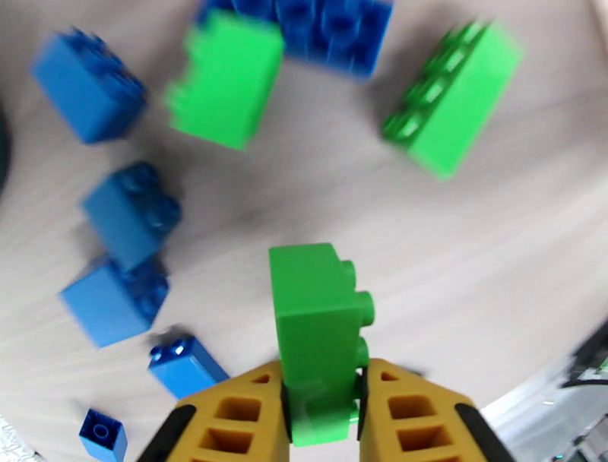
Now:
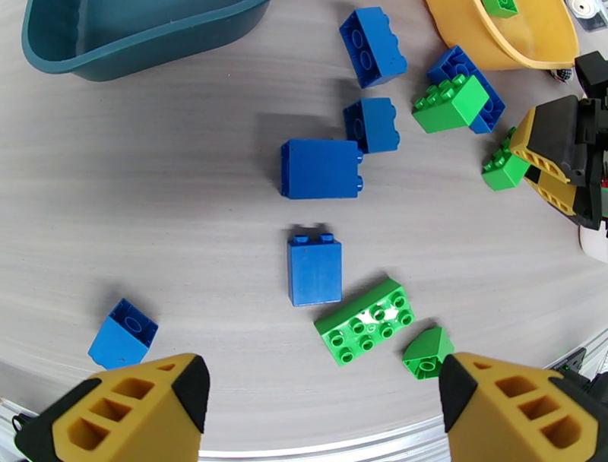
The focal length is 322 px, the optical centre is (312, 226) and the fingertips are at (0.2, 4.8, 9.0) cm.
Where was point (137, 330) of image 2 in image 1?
[104, 436]
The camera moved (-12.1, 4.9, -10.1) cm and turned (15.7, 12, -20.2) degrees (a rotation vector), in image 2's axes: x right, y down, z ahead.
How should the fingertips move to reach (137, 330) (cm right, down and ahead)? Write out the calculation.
Match in image 1: (104, 436)
Lens distortion: too large to triangulate
Estimated depth ~ 16.7 cm
Right of the camera ~ -10.9 cm
Down from the camera ~ 6.4 cm
Offset = (right, down, depth) - fingertips = (-10.9, 6.4, 16.7) - (0.2, 4.8, 9.0) = (-11.1, 1.6, 7.7) cm
Would closing now pinch that exact spot? no
